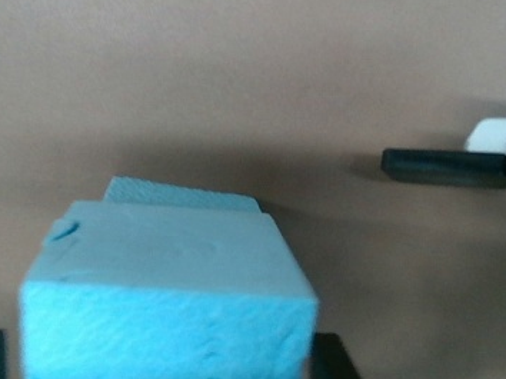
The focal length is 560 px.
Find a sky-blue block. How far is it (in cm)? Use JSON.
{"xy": [169, 315], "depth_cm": 11.5}
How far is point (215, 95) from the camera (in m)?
0.221
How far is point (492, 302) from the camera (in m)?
0.241
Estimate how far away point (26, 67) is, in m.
0.216
